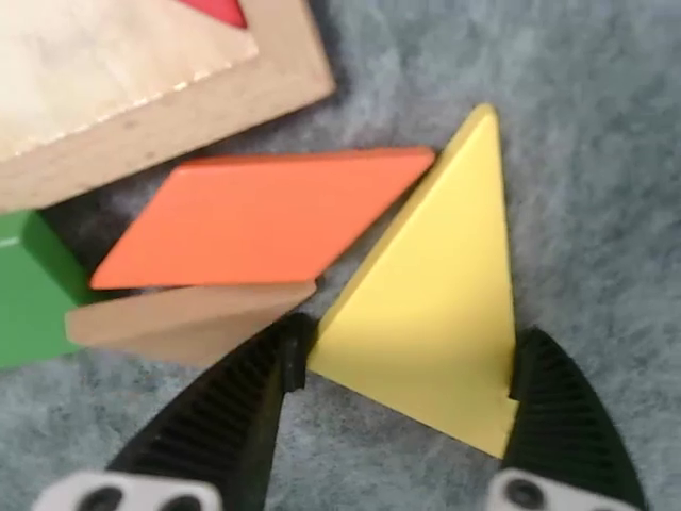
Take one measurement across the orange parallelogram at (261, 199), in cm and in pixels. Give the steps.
Real size ≈ 2.6 cm
Edges: (259, 154), (266, 282)
Size in the image = √((266 − 259)² + (282 − 154)²) = 128 px
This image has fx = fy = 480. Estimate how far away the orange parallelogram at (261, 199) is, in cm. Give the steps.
Distance from the camera = focal length × real size / size in the image = 480 × 2.6 / 128 = 9.8 cm
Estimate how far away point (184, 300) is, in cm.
10.2
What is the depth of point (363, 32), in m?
0.084
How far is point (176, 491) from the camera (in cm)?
7.0
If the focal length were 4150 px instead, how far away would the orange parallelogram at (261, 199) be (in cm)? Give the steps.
Distance from the camera = focal length × real size / size in the image = 4150 × 2.6 / 128 = 84.3 cm
